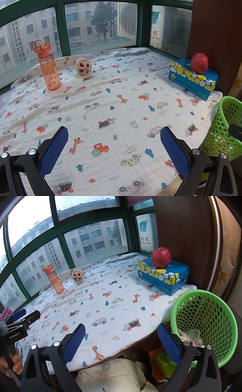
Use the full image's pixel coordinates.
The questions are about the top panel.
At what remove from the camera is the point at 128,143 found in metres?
0.28

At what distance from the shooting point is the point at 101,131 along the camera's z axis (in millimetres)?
311

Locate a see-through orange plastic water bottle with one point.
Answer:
(49, 68)

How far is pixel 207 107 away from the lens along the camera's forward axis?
0.36m

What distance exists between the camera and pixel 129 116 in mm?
355

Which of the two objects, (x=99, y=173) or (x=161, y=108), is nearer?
(x=99, y=173)

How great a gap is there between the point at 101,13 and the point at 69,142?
76.7cm

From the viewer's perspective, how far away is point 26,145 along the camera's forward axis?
243 mm

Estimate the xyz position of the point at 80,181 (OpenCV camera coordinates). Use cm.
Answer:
(-8.9, 19.1, 19.6)

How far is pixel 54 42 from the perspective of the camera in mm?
553

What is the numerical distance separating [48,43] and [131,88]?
394mm

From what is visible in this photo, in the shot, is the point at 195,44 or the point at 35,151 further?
the point at 195,44

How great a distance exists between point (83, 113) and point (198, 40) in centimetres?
62.7

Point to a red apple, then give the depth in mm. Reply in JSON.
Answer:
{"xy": [199, 63], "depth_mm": 362}

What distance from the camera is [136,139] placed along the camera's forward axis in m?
0.29

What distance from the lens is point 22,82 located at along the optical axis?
1.642 feet

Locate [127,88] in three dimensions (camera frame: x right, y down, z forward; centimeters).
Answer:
(2.6, -3.7, 46.6)

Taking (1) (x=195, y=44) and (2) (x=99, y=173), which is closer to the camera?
(2) (x=99, y=173)

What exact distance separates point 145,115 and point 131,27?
2.513ft
